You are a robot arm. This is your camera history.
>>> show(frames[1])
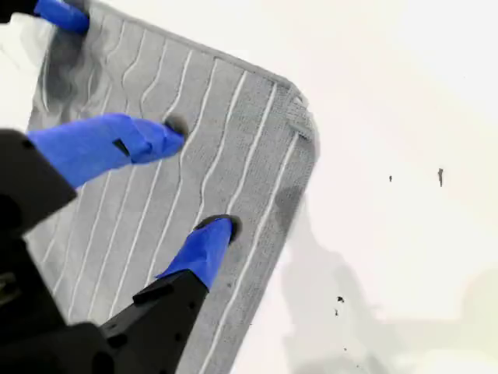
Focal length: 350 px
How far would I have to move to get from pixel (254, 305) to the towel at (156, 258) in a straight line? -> ~8 cm
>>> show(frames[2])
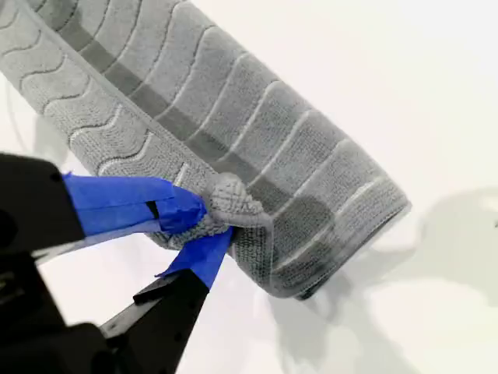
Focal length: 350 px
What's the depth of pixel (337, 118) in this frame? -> The camera is 19 cm from pixel (337, 118).
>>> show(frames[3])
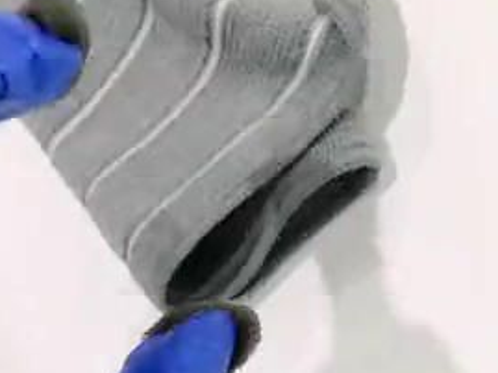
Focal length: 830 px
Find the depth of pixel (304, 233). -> It's about 22 cm away.
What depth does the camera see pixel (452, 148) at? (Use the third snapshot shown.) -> It's roughly 21 cm from the lens.
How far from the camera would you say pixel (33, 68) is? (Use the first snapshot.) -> It's roughly 35 cm from the lens.
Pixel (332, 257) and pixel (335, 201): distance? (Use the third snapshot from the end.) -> It's about 3 cm.
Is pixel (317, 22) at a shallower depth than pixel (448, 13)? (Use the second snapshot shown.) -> No.
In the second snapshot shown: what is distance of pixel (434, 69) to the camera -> Somewhere near 16 cm.
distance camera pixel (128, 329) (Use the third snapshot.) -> 25 cm.
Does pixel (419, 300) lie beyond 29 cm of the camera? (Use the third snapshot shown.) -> No.
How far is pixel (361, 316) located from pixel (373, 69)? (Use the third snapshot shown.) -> Approximately 7 cm.
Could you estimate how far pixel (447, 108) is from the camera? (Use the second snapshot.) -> It's about 17 cm away.
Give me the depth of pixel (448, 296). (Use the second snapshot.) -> Somewhere near 19 cm.
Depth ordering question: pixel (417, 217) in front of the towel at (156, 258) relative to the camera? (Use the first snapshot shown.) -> Yes.
